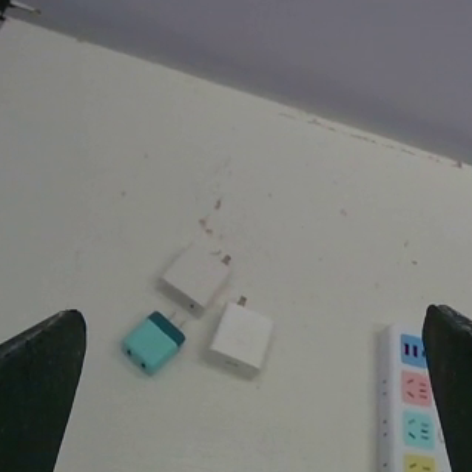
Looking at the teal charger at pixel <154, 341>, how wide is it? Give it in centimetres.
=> 4.7 cm.
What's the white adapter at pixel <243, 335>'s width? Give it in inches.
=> 2.0 in.
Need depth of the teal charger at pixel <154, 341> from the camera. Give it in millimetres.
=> 528 mm.
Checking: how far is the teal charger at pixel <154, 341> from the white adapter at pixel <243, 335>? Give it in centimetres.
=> 8.4 cm.
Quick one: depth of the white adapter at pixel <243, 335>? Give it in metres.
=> 0.556 m.
